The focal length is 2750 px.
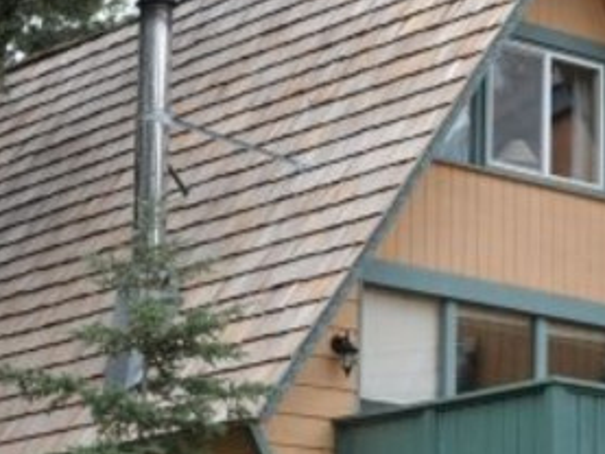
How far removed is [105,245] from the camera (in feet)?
75.3

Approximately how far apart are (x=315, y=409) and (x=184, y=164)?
353 cm

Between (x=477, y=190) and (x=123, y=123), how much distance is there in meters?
4.06

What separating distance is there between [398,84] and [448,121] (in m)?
1.04

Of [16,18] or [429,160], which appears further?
[16,18]

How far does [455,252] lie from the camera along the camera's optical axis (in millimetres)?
21750

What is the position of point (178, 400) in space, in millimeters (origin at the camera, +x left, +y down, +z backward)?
(862, 1201, -19070)

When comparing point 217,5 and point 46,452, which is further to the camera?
point 217,5

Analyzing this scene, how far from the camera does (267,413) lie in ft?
64.6

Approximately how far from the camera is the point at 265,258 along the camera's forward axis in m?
21.0

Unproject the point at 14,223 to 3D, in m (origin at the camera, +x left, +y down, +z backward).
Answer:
(2.61, -0.03, -25.12)

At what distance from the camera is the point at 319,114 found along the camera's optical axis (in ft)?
72.3

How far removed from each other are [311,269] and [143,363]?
147 centimetres

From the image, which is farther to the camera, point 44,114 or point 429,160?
point 44,114

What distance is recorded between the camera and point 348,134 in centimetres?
2138

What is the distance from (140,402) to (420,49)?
4.25 meters

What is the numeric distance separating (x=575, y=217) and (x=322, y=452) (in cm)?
354

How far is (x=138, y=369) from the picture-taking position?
20873 mm

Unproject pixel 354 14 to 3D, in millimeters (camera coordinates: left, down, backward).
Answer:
(-435, -1761, -22899)

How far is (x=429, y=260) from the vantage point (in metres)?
21.5

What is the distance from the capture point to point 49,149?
25673 millimetres
